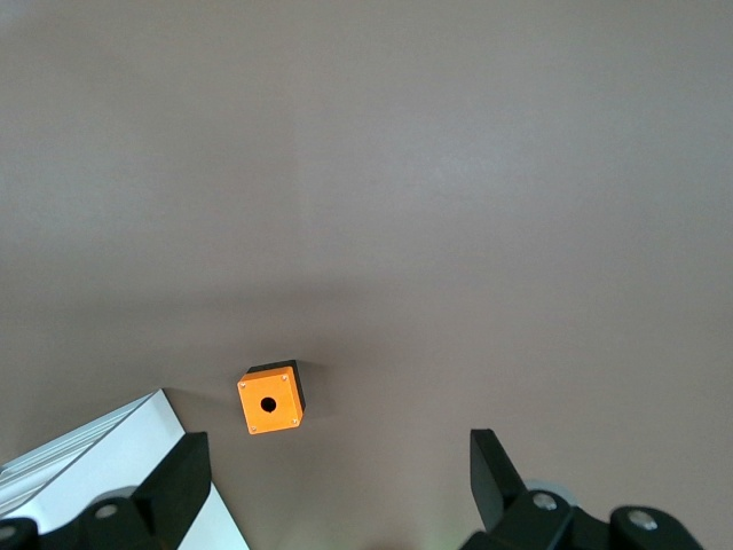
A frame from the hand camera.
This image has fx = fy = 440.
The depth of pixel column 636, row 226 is sixty-two centimetres.
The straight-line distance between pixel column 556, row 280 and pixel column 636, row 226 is thirteen centimetres.
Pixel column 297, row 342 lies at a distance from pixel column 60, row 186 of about forty-one centimetres.
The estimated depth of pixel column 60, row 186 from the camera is sixty-three centimetres.
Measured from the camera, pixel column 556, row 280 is sixty-four centimetres away.
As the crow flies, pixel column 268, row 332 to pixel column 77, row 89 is forty-three centimetres.
